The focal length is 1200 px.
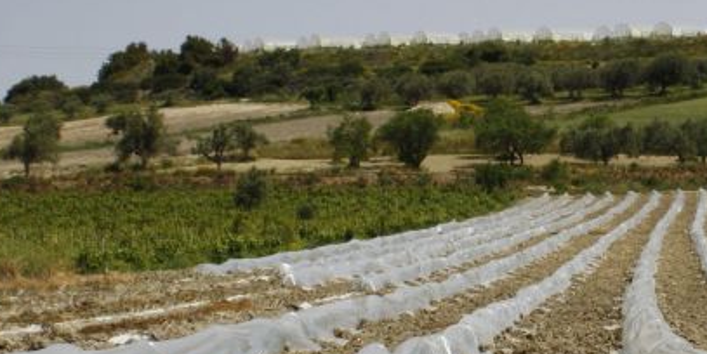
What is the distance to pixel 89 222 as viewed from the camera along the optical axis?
3806 centimetres

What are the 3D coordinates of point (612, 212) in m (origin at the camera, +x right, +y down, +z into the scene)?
(9.39, 1.30, 42.89)

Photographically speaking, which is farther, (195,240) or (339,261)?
(195,240)

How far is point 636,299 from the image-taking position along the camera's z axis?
16525 millimetres

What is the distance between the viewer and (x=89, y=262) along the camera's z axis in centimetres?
2515

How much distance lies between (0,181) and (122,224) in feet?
63.7

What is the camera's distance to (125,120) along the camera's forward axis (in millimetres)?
63561

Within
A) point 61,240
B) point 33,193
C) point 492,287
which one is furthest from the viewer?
point 33,193

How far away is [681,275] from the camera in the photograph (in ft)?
76.5

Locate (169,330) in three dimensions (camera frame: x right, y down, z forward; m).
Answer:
(-2.22, 1.89, 15.20)

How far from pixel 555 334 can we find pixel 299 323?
3495 millimetres

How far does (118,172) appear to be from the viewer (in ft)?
193

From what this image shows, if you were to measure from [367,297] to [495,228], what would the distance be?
60.3 ft

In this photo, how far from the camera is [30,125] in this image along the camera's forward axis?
65.4 metres

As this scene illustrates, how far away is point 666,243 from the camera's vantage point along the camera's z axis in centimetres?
3078

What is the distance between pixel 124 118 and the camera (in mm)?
64127

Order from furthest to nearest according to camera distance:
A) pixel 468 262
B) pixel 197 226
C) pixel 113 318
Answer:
pixel 197 226 > pixel 468 262 > pixel 113 318

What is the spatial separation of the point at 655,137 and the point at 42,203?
35883 mm

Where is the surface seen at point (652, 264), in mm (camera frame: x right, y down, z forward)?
(6040, 1785, 23784)

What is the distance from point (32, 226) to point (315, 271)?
16.9m

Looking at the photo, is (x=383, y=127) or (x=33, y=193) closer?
(x=33, y=193)

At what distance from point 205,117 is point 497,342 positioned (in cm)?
6790
